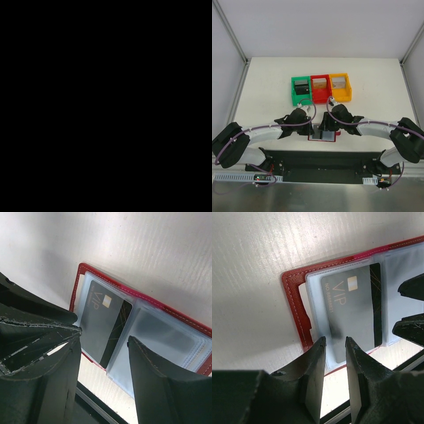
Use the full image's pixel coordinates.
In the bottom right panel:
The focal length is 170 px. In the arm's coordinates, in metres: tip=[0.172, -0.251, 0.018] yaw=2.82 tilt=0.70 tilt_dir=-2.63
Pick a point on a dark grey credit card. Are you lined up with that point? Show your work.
Dark grey credit card: at (349, 309)
Going straight down, the gripper lands at: (333, 338)
Gap right in the picture ≈ 0.016 m
Gap up in the picture ≈ 0.025 m
Picture right, in the arm's axes = (cos(yaw), sin(yaw)) = (cos(2.82), sin(2.82)) = (-0.949, 0.316)
Picture up, in the arm's axes = (-sin(yaw), cos(yaw)) = (-0.316, -0.949)
Move = gap right * picture right + gap up * picture up = 0.016 * (-0.949, 0.316) + 0.025 * (-0.316, -0.949) = (-0.023, -0.019) m
Goal = tip + move = (0.172, -0.251) + (-0.023, -0.019) = (0.149, -0.270) m
Distance to move = sqrt((-0.023)^2 + (-0.019)^2) = 0.030 m
Lined up (within 0.02 m)? 0.030 >= 0.02, so no
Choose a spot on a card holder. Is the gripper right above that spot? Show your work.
Card holder: at (291, 296)
Going straight down, the gripper lands at: (333, 338)
Gap right in the picture ≈ -0.032 m
Gap up in the picture ≈ 0.041 m
Picture right, in the arm's axes = (cos(yaw), sin(yaw)) = (cos(2.82), sin(2.82)) = (-0.949, 0.316)
Picture up, in the arm's axes = (-sin(yaw), cos(yaw)) = (-0.316, -0.949)
Move = gap right * picture right + gap up * picture up = -0.032 * (-0.949, 0.316) + 0.041 * (-0.316, -0.949) = (0.017, -0.049) m
Goal = tip + move = (0.172, -0.251) + (0.017, -0.049) = (0.189, -0.300) m
Distance to move = sqrt(0.017^2 + (-0.049)^2) = 0.052 m
Lined up (within 0.02 m)? 0.052 >= 0.02, so no
